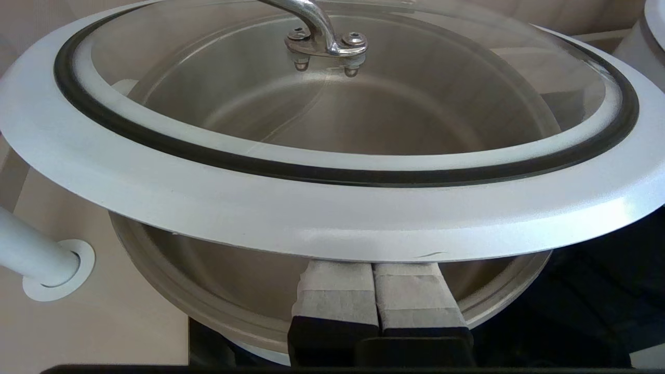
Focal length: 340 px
What's the distance from my viewpoint to the spot at column 91, row 248? 320 mm
What is the distance between the spot at column 17, row 223 and the spot at column 640, row 311, measured point to point? 541 mm
Which lies at the greater depth: the spot at column 107, row 358 or the spot at column 611, row 314? The spot at column 611, row 314
What's the distance to the spot at column 647, row 338 from the camera position? 306 mm
How far off is the spot at column 129, row 319 from whoever took this picture? 286 mm
Is the spot at column 17, row 223 more in the foreground than the spot at column 640, row 311? Yes
How much is the distance from the spot at column 107, row 358 to the spot at column 647, row 338? 469 mm
